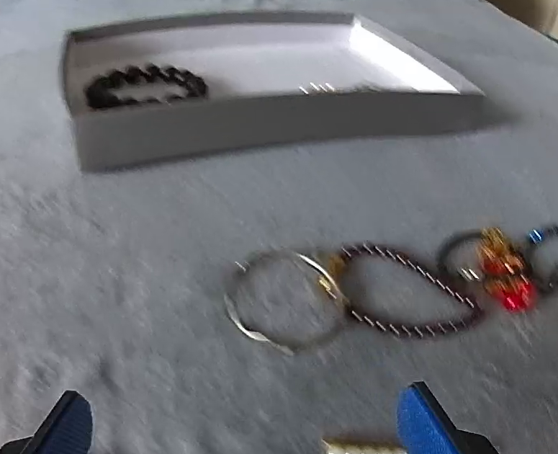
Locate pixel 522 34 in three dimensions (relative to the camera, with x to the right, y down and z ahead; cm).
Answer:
(49.4, -40.1, 74.3)

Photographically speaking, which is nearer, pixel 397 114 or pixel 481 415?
pixel 481 415

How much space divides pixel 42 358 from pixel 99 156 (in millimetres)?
117

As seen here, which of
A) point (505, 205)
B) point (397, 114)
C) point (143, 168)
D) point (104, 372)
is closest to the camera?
point (104, 372)

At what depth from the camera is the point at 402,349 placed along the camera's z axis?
0.564 feet

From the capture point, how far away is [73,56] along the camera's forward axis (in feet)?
1.071

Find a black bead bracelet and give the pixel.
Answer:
(146, 86)

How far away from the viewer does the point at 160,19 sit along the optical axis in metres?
0.359

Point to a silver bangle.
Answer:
[283, 298]

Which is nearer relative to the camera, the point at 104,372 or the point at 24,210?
the point at 104,372

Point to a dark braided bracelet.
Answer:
(412,291)

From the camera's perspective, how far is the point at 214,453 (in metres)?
0.131

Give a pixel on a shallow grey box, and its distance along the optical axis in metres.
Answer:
(283, 132), 0.264 metres

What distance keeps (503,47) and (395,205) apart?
56.0 cm

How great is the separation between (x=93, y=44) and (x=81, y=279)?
0.259 m

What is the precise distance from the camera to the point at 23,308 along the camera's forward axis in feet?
0.532

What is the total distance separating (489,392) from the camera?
0.521ft

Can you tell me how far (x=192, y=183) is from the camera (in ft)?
0.773

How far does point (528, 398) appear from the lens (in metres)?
0.158

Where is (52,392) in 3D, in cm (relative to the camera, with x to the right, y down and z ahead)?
(-8.2, 5.8, 13.7)

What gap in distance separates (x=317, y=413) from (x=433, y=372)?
0.172ft
